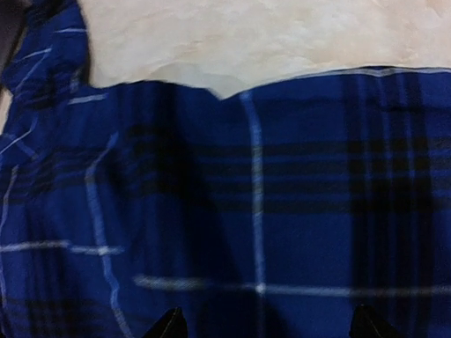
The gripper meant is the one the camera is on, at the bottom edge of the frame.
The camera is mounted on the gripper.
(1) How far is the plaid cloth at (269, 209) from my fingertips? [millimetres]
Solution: 59
